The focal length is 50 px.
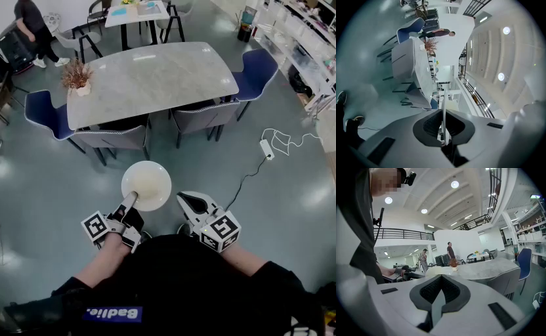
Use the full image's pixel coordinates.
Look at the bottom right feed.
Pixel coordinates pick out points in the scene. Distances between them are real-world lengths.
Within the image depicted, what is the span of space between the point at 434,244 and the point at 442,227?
372.7 cm

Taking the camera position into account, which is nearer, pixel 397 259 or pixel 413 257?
pixel 397 259

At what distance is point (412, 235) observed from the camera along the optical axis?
3.805 m

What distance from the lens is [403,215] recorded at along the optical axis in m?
3.383

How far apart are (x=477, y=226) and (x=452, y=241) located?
10.474 ft

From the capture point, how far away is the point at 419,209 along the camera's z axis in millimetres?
4327

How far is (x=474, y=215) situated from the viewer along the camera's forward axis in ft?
18.725

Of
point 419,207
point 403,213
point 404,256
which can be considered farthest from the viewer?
point 404,256

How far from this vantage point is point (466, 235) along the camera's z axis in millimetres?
3380

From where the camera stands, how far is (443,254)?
4759mm

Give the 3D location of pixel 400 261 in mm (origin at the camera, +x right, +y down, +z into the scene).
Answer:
(-6058, 1584, 6060)

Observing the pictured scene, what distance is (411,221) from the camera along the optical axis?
3.918 metres

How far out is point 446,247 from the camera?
4.515m

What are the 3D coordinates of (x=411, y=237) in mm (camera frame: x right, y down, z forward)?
(-2517, -1117, 3722)

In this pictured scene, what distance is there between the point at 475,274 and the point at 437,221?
7779mm

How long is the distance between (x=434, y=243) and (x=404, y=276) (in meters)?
5.323

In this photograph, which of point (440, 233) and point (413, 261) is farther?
point (413, 261)
